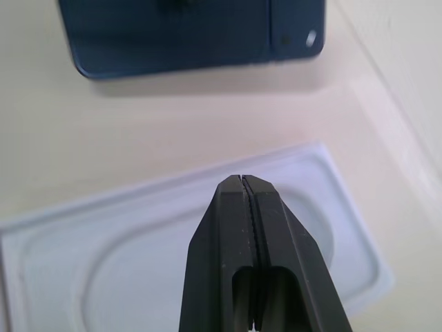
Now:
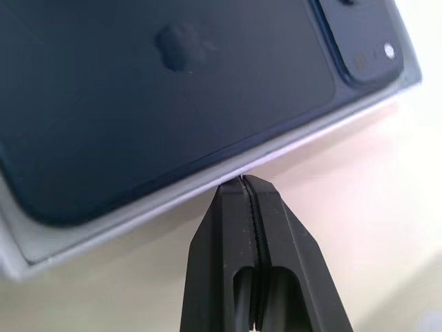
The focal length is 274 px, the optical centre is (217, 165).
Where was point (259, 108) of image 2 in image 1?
out of view
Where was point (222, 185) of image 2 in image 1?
on the gripper
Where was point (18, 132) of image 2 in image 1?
out of view
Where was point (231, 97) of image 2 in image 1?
out of view
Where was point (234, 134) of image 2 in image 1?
out of view
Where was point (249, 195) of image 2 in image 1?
on the gripper
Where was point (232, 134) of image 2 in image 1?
out of view
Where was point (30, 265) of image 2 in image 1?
out of view
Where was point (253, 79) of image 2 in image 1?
out of view
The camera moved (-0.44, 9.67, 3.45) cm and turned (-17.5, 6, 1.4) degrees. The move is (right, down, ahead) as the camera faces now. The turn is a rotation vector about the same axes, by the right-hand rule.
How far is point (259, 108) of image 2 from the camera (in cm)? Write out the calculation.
Same point in image 1: out of view, so can't triangulate
Depth ≈ 9.4 cm
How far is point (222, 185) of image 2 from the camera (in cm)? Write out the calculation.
Same point in image 1: it moves with the camera, so can't triangulate
Depth ≈ 8.2 cm
